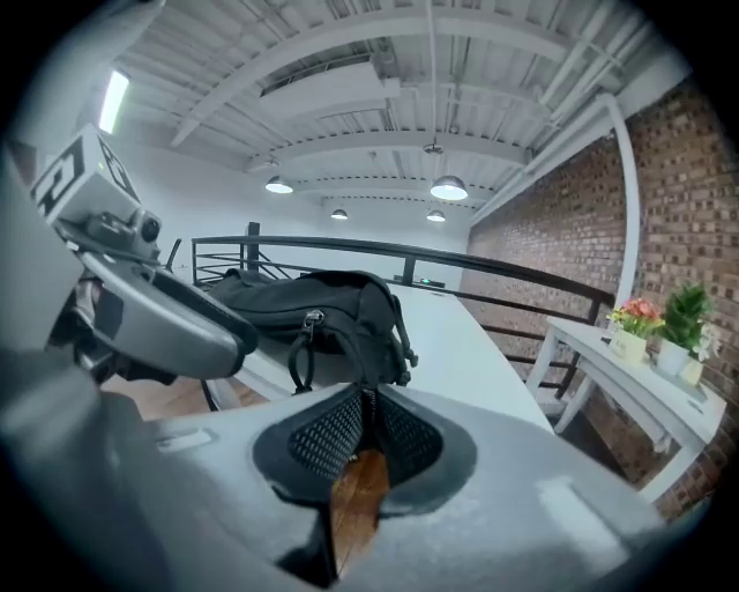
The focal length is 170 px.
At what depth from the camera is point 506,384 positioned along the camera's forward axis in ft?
0.641

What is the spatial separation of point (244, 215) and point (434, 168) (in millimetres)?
4641

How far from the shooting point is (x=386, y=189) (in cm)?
426.2

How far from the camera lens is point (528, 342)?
5.518 feet

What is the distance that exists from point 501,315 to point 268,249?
592.5 cm

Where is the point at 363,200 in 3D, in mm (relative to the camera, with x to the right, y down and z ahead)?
(-348, -3630, 6038)

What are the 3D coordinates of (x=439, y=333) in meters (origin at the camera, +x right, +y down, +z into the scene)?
(0.146, 0.078, 0.362)

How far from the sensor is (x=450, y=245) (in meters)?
5.754

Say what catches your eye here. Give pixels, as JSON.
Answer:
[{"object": "thin black strap", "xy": [370, 369]}]

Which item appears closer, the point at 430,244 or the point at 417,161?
the point at 417,161

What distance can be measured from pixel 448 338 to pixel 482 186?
497.9cm

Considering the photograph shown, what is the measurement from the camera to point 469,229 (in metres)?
5.438

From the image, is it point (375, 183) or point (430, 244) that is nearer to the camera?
point (375, 183)

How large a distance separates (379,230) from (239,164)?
4763 mm

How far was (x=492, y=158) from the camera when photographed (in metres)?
1.941

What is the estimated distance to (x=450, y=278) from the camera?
6014mm

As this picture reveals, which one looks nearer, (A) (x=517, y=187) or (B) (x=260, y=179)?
(A) (x=517, y=187)

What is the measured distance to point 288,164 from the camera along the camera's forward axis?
11.623 ft
